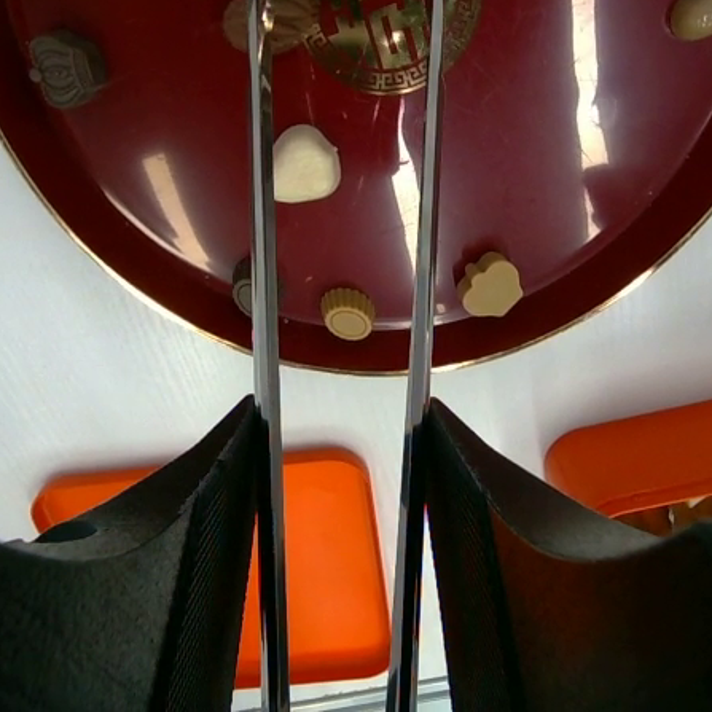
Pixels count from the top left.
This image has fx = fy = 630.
Q1. Horizontal alignment with the dark red round plate at pixel (599, 131) requires moving which way, left or right? Tell me briefly.
A1. Hmm, right.

Q2. How far ahead along the tool axis is the dark red round plate at pixel (599, 131) from the TCP, in mm? Tell me briefly.
A2. Estimated 142 mm.

